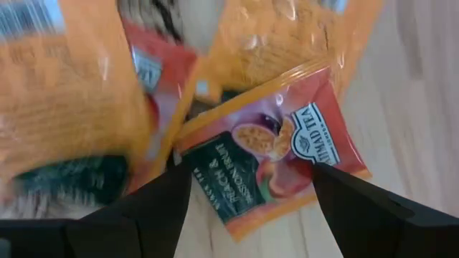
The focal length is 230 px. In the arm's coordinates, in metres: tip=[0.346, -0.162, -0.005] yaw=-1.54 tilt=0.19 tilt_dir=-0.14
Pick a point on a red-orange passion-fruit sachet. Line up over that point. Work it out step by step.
Red-orange passion-fruit sachet: at (269, 161)
Where the gripper would land: (253, 169)
Error right in the image: about 0.007 m
Error up in the image: about 0.005 m
Image right, in the arm's axes = (cos(yaw), sin(yaw)) = (cos(-1.54), sin(-1.54)) = (0.031, -1.000)
Image up, in the arm's axes = (-sin(yaw), cos(yaw)) = (1.000, 0.031)
Move = error right * image right + error up * image up = 0.007 * (0.031, -1.000) + 0.005 * (1.000, 0.031) = (0.005, -0.007) m
New position = tip + move = (0.346, -0.162) + (0.005, -0.007) = (0.351, -0.169) m
Length of the move = sqrt(0.005^2 + (-0.007)^2) = 0.009 m
Lined up before moving (within 0.02 m)? 0.009 < 0.02, so yes
